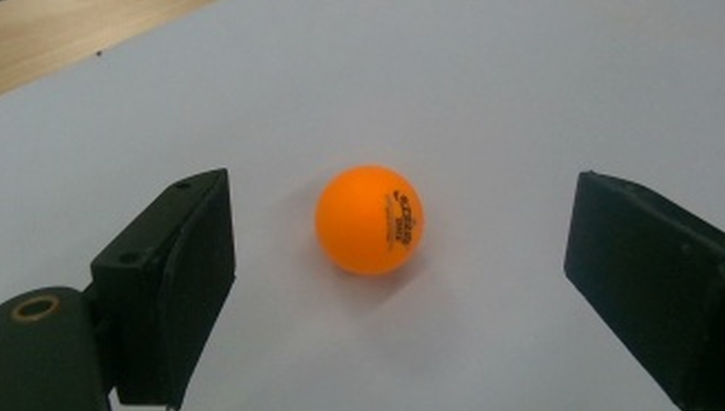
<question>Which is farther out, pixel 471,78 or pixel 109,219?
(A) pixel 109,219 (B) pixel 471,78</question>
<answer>(B) pixel 471,78</answer>
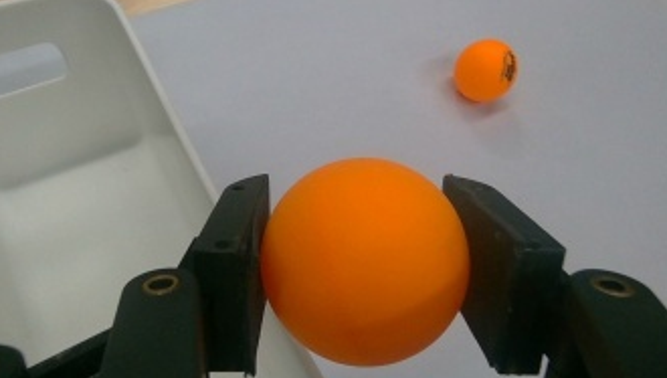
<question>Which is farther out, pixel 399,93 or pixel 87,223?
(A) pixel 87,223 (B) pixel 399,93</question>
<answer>(B) pixel 399,93</answer>
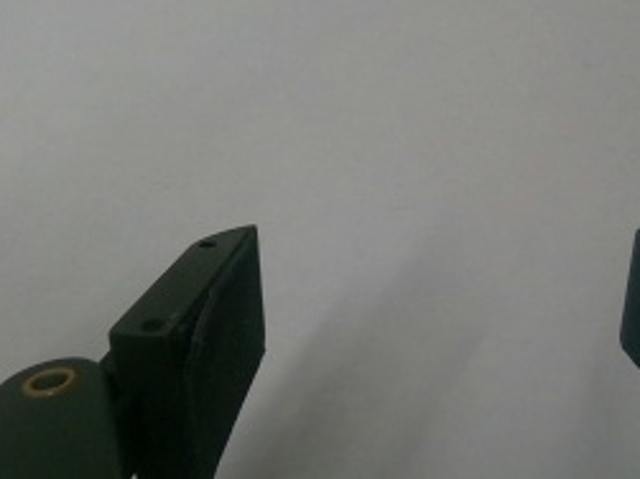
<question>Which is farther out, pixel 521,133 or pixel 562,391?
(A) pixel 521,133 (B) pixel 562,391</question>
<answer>(A) pixel 521,133</answer>
